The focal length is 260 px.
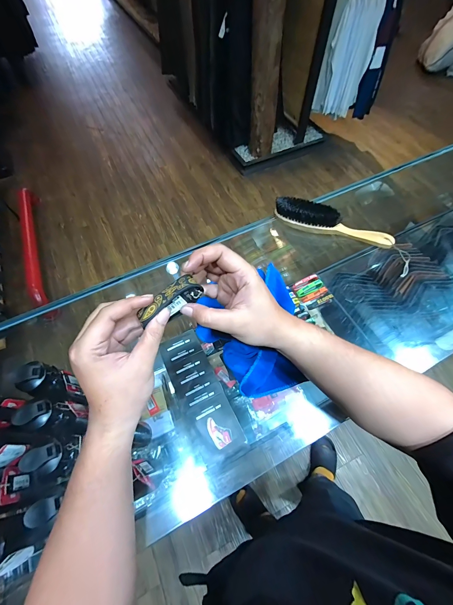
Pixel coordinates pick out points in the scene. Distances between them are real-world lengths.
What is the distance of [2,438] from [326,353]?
0.61 m

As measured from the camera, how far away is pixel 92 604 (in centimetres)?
24.8

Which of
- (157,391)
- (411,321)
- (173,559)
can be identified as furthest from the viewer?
(173,559)

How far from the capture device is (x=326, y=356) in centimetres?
32.6

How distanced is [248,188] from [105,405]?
100.41 inches

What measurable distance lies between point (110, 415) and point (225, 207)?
7.995 feet

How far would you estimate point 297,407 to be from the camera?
0.98m

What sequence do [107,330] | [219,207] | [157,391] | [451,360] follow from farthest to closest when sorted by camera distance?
[219,207] > [451,360] > [157,391] > [107,330]

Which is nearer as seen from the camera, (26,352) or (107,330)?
(107,330)

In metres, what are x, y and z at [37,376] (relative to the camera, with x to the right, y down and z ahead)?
(-0.352, 0.138, 0.489)

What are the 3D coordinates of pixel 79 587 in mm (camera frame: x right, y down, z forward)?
(-139, 270, 249)

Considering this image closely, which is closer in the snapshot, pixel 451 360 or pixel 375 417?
pixel 375 417

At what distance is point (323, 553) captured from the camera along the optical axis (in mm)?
317

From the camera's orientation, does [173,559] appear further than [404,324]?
Yes

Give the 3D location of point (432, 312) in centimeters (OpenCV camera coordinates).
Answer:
(85.4, 4.2, 108.6)

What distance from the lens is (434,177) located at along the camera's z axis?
4.683ft

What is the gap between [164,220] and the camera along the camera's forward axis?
2384mm

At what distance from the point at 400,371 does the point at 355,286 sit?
2.328 ft

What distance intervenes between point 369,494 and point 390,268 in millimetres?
1207

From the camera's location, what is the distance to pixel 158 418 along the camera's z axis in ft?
2.50

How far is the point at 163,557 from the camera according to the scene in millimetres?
1256

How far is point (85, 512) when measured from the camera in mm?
262

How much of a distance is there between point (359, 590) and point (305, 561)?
0.09 m
